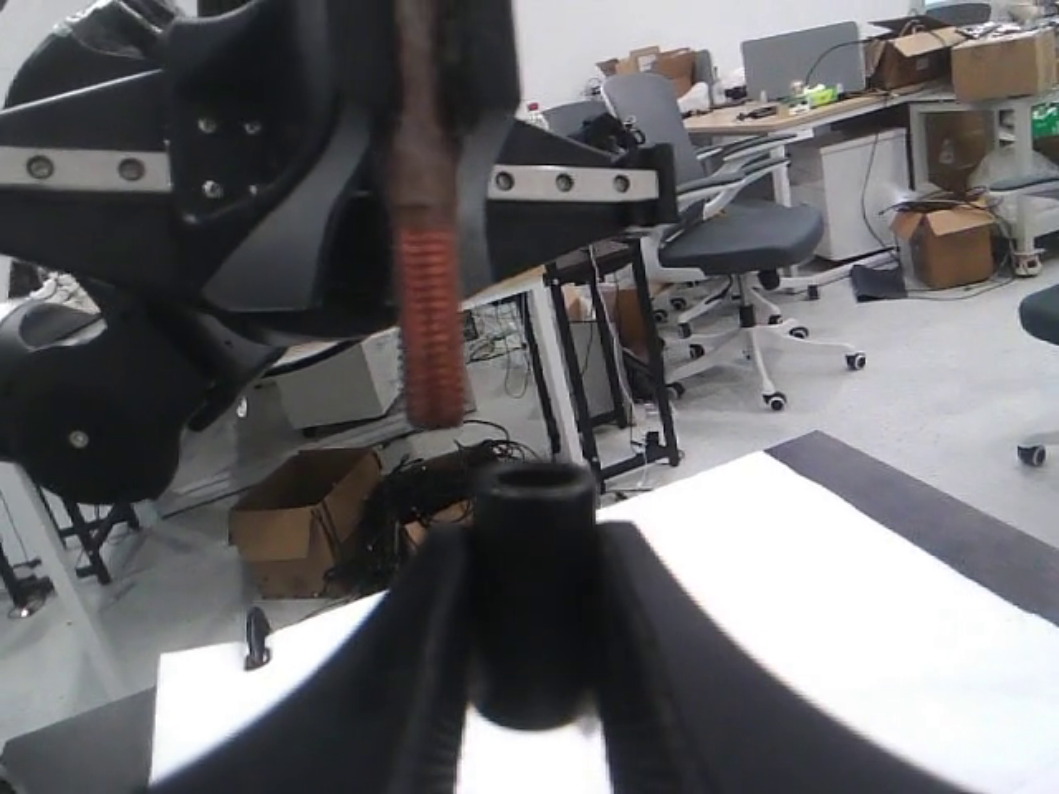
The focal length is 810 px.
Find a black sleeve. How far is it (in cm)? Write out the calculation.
Position in the image: (530, 631)
Endpoints: (533, 460), (533, 730)
Apparent size = 730 − 460 = 270 px
Actual size ≈ 3.5 cm
Depth = focal length × actual size / apparent size = 810 × 3.5 / 270 = 10.5 cm
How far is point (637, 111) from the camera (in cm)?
263.4
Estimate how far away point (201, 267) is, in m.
0.162
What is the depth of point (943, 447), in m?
2.168
